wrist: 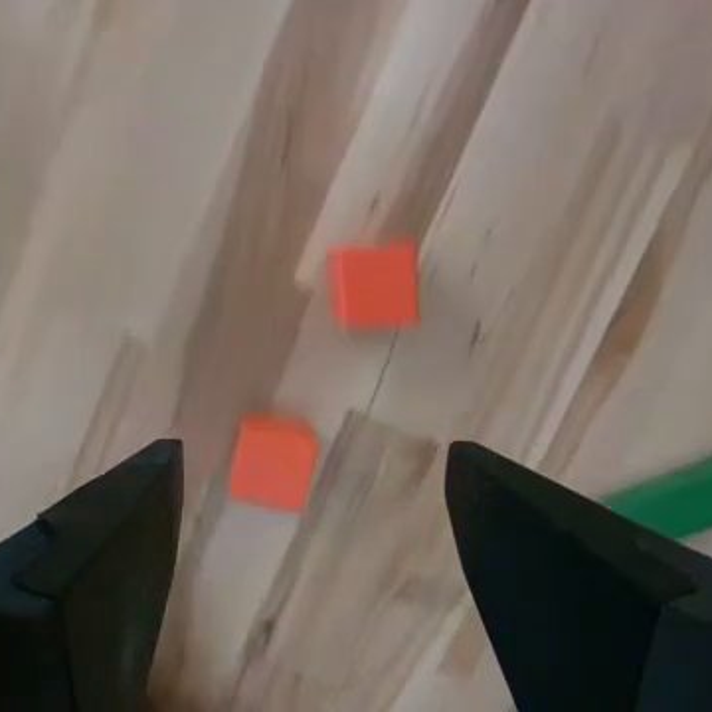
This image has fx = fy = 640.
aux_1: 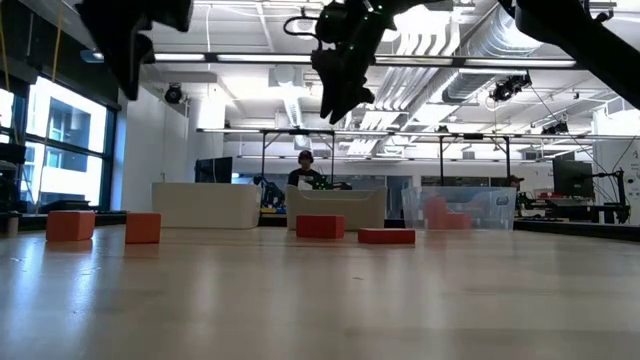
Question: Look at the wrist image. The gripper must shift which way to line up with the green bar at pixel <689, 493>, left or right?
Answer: right

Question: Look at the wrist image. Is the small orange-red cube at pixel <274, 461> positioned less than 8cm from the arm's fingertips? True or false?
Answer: false

